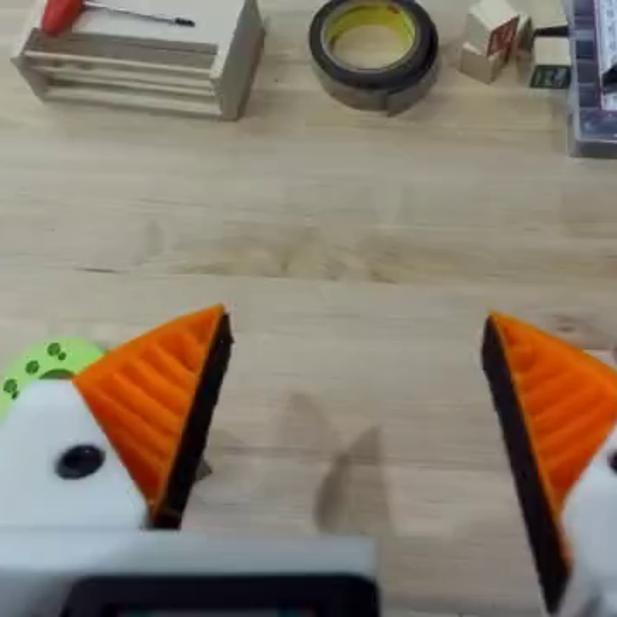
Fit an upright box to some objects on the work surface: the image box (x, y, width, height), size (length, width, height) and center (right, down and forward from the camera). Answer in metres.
1. small wooden block: [528, 38, 44, 51], [0.031, 0.028, 0.030], [0.204, -0.205, 0.520] m
2. small wooden block: [458, 43, 49, 41], [0.039, 0.020, 0.026], [0.147, -0.207, 0.529] m

